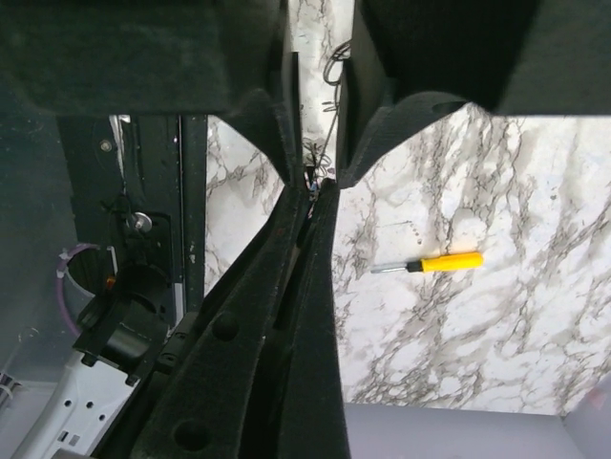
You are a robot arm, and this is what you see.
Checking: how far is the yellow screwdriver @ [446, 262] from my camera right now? 19.2 inches
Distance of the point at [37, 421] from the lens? 13.3 inches
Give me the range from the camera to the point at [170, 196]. 17.3 inches
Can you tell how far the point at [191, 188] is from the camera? 17.2 inches
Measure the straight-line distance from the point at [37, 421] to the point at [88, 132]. 11.1 inches
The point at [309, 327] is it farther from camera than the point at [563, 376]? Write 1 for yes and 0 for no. 0
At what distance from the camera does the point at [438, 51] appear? 1.8 inches
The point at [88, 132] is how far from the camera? 15.5 inches
